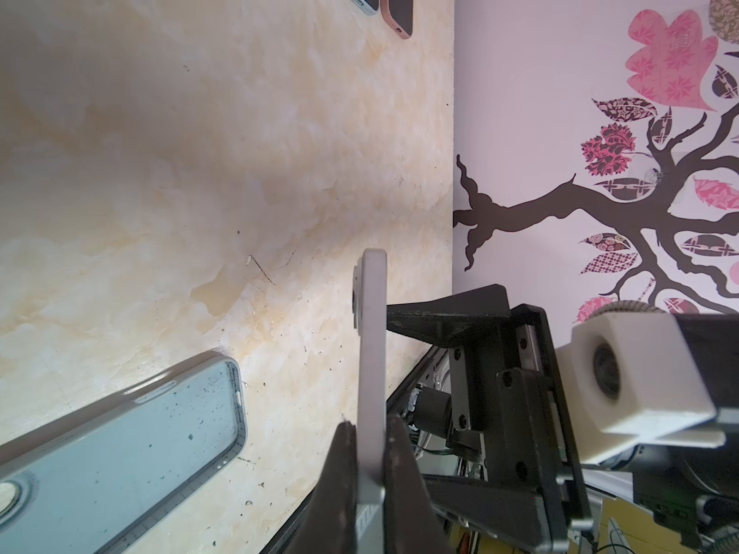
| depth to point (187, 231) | 0.193 metres |
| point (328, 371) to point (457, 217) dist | 0.526 metres |
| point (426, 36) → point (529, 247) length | 0.437 metres |
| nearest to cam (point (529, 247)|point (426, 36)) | point (426, 36) |
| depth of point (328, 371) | 0.334 metres |
